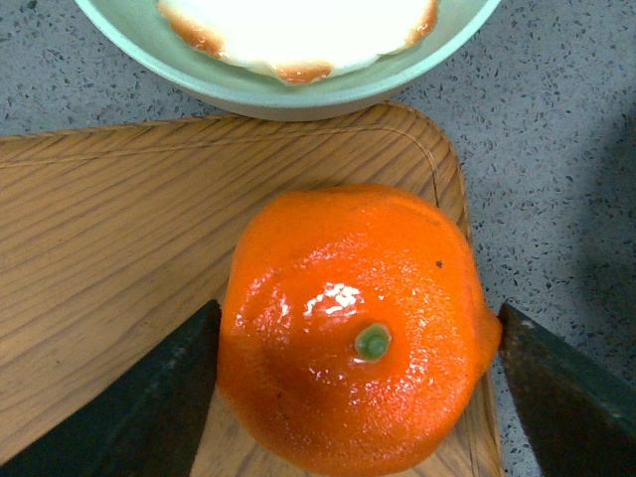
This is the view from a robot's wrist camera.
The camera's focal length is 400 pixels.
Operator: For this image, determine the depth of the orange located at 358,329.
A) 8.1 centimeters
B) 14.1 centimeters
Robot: A
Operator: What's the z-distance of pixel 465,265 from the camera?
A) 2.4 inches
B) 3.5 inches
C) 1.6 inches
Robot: B
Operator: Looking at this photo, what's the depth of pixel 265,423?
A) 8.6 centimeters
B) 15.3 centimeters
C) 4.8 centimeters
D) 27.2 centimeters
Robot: A
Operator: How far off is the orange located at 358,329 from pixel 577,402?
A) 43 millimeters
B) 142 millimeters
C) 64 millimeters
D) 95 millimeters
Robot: A
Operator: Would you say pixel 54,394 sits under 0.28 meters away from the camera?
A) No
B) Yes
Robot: B
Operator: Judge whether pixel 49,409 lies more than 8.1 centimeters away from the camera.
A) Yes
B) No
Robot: A
